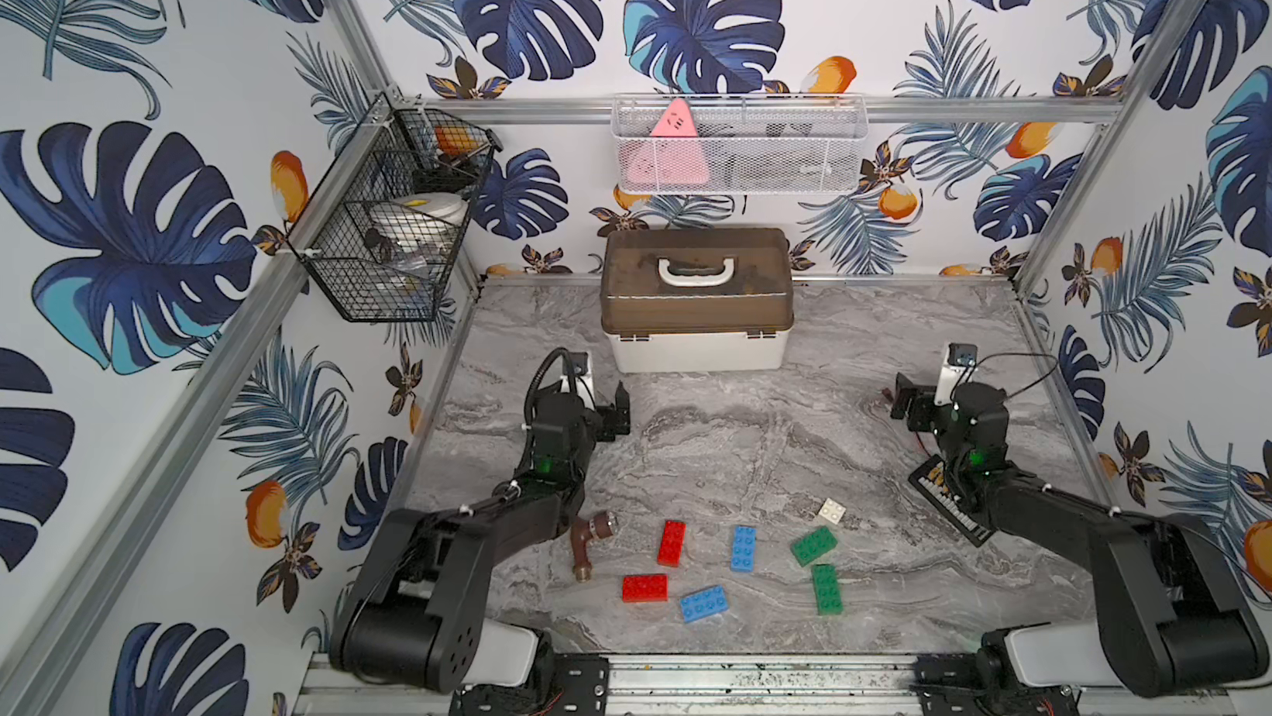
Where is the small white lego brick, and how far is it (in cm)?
(831, 510), 90.3 cm
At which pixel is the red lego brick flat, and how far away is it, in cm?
(634, 586), 83.2 cm
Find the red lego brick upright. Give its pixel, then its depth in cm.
(673, 531), 88.1 cm
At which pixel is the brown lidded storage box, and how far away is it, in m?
(697, 306), 0.955 m
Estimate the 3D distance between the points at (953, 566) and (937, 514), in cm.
8.1
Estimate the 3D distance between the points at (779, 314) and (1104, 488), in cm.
63.8
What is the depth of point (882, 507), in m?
0.93
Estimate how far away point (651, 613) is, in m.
0.83
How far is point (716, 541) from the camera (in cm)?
88.9
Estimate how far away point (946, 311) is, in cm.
119.6
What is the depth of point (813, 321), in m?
1.17
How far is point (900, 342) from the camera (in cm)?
114.2
